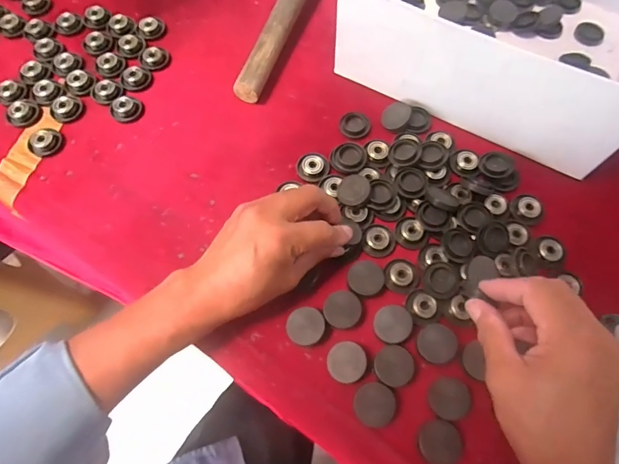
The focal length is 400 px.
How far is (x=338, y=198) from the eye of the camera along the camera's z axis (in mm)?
389

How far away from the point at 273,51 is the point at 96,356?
0.35m

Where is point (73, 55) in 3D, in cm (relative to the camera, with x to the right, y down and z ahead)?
(-27.1, -20.3, 47.7)

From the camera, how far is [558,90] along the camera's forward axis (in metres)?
0.34

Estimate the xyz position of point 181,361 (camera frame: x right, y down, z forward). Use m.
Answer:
(-0.254, 0.258, 0.814)

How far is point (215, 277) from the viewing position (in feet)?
1.02

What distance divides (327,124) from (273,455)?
389 millimetres

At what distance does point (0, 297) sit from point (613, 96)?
1.37 m

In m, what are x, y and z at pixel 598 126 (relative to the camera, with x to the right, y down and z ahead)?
(0.253, -0.093, 0.340)

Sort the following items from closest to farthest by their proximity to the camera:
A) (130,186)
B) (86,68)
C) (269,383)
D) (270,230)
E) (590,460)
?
(590,460), (270,230), (269,383), (130,186), (86,68)

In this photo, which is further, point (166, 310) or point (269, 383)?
point (269, 383)

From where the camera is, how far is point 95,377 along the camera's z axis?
0.958 feet

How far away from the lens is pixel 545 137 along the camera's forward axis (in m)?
0.39

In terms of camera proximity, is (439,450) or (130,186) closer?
(439,450)

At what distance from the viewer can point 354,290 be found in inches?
13.89

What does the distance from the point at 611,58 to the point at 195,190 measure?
1.676 ft

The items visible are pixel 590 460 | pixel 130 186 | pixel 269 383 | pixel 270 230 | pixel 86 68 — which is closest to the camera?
pixel 590 460

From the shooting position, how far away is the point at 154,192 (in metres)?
0.42

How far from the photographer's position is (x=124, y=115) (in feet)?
1.47

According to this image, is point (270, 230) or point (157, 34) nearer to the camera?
point (270, 230)

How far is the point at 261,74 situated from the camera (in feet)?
1.45

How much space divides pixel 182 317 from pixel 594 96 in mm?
374

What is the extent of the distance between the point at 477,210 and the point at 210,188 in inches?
10.55
